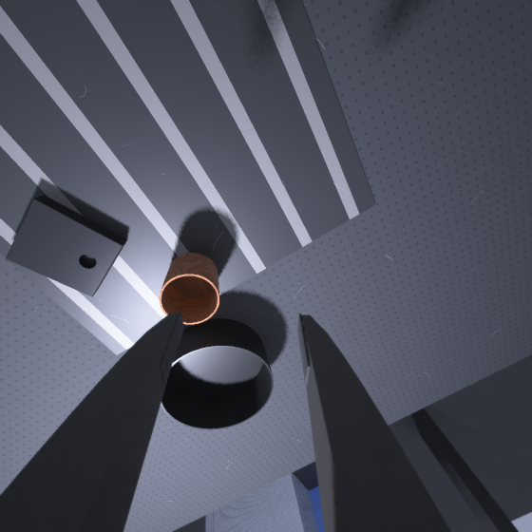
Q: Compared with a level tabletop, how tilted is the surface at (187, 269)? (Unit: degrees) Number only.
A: 90
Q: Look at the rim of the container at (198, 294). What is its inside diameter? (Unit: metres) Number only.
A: 0.049
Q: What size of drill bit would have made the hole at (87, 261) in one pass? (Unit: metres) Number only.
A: 0.014
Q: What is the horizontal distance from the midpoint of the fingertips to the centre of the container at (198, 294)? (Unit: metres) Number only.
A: 0.056
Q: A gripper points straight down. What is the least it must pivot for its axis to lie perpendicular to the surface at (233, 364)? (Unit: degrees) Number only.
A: 0
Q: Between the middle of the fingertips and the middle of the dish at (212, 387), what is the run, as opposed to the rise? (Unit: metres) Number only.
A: 0.161
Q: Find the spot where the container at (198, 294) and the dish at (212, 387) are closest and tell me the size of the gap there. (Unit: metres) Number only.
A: 0.032
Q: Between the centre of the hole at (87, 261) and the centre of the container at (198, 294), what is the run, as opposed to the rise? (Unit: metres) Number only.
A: 0.095
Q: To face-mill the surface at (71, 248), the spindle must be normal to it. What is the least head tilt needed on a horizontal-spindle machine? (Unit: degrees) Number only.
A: 90
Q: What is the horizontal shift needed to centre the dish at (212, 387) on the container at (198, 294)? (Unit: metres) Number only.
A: 0.120
